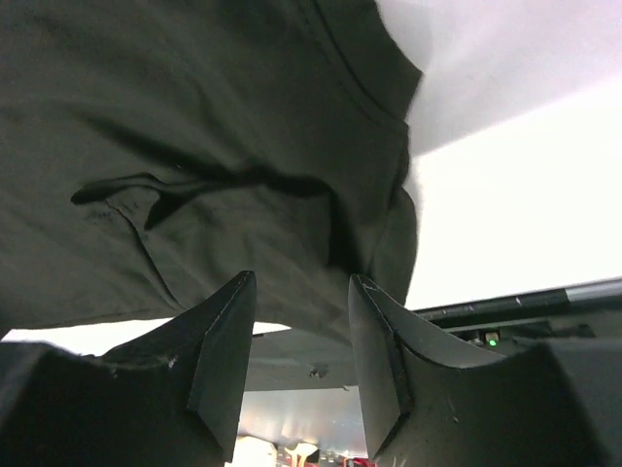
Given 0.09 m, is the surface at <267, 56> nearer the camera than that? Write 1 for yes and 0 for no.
0

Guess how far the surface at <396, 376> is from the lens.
I'd say 0.07 m.

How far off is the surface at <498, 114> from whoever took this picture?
0.13 m from the camera.

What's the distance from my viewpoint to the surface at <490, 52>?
Approximately 0.12 m.

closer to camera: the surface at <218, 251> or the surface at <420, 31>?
The surface at <420, 31> is closer.

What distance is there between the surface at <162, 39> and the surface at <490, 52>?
Best guess: 0.11 m.

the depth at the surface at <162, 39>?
About 0.13 m from the camera.

